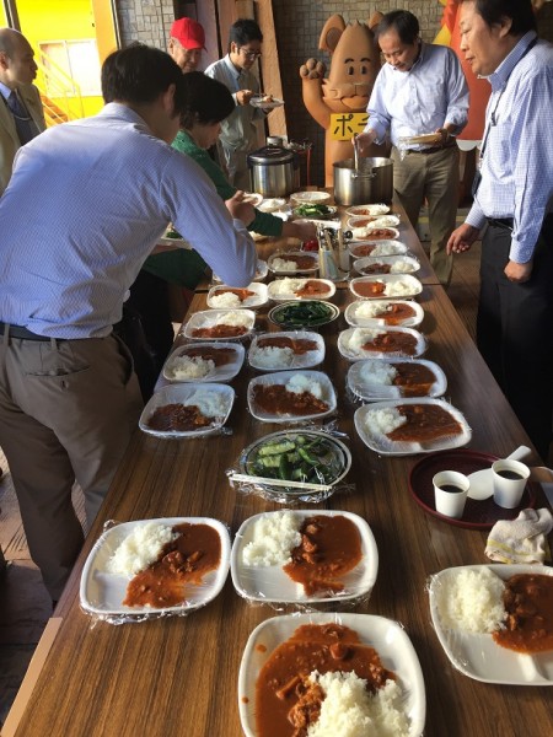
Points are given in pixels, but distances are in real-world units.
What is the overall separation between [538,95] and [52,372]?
1.99 metres

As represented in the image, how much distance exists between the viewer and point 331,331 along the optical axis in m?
2.37

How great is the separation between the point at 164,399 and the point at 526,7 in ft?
6.70

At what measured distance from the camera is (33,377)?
1.75 metres

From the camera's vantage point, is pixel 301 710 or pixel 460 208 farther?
pixel 460 208

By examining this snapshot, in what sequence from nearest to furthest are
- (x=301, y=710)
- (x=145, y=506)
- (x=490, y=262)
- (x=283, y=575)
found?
(x=301, y=710)
(x=283, y=575)
(x=145, y=506)
(x=490, y=262)

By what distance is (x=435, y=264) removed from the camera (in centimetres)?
484

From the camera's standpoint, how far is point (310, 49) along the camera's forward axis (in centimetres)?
651

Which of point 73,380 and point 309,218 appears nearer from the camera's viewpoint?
point 73,380

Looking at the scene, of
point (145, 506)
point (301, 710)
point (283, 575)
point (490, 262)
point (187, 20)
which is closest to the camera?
point (301, 710)

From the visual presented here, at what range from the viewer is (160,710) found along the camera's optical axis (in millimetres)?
983

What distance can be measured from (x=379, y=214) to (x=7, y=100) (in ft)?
8.67

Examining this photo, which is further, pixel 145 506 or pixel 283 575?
pixel 145 506

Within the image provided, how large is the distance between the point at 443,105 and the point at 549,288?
8.27 ft

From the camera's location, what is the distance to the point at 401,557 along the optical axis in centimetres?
126

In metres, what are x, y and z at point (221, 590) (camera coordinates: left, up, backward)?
(0.12, -0.47, -1.18)

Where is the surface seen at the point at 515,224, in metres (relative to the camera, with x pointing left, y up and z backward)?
(-0.97, 0.59, -2.28)

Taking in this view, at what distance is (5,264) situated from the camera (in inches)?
64.9

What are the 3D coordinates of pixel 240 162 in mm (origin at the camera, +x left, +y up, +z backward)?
(341, 1938, -5281)

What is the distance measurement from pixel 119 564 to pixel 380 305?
1616 millimetres

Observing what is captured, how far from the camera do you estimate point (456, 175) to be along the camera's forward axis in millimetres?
4562

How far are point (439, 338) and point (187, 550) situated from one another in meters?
1.37

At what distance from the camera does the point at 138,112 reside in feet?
5.81
